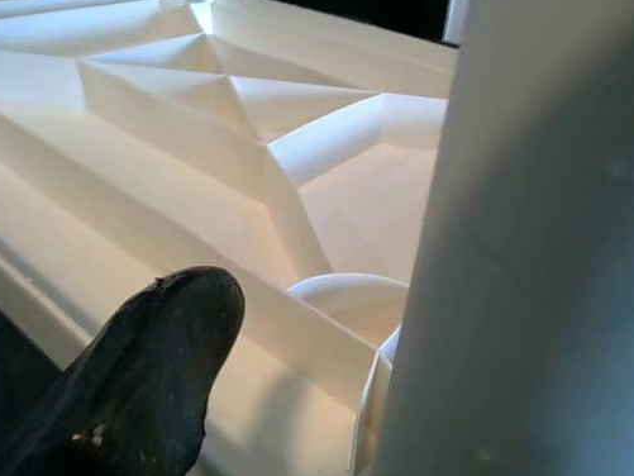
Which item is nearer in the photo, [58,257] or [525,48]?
[525,48]

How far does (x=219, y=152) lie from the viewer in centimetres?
23.2

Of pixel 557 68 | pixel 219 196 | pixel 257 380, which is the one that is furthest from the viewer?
pixel 219 196

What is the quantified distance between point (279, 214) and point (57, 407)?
149 millimetres

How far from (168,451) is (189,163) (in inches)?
7.40

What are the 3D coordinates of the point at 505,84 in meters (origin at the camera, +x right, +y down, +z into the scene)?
(0.020, -0.017, 0.054)

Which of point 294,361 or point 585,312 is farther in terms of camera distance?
point 294,361

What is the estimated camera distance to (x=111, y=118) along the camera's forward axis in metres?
0.274

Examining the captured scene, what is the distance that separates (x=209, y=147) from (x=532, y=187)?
0.200m

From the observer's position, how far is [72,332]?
150 mm

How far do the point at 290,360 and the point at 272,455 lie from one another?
0.028 meters

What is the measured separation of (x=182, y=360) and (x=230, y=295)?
2.0 cm

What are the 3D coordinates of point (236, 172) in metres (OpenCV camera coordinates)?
(-0.035, -0.029, 0.227)

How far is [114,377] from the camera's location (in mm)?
65

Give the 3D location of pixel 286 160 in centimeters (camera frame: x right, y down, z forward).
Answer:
(-1.3, -3.5, 22.7)

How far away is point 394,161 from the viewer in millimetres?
254

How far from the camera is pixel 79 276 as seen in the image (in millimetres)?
171

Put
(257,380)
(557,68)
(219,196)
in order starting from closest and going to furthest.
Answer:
1. (557,68)
2. (257,380)
3. (219,196)

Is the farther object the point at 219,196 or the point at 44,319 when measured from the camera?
the point at 219,196

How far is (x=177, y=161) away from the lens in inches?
9.63

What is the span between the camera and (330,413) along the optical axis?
0.132 meters

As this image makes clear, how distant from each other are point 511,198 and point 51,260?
0.548 ft

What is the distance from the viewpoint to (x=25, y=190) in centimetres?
22.1
